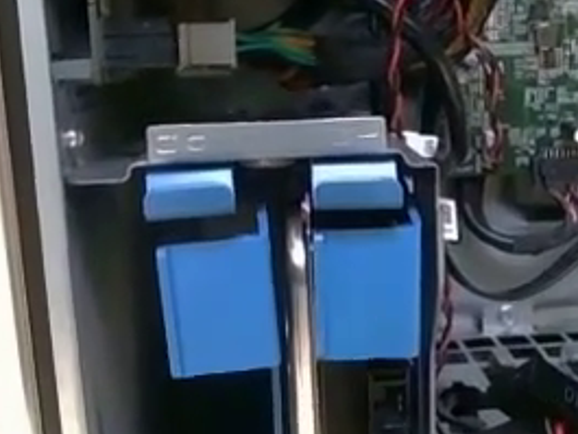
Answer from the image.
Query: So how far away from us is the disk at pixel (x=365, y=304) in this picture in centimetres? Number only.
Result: 16.6
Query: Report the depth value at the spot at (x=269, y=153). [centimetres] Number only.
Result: 15.9
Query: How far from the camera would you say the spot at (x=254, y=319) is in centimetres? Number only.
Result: 16.6
